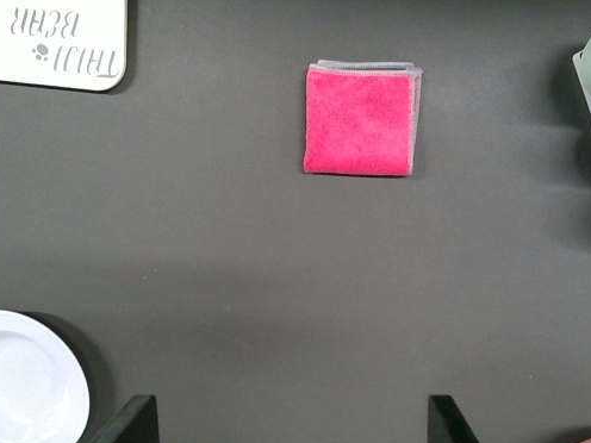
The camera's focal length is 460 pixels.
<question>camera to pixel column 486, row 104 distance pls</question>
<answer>501 mm</answer>
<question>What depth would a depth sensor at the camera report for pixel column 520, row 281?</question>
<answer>521 mm</answer>
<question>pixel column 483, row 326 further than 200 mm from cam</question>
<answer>yes</answer>
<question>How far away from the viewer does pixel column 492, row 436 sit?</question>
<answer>549 mm</answer>
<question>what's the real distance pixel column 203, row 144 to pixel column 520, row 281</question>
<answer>403 mm</answer>
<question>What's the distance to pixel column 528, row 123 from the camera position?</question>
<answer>498 mm</answer>
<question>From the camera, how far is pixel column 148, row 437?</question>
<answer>143 mm</answer>
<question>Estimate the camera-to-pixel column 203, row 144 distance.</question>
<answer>551 mm</answer>
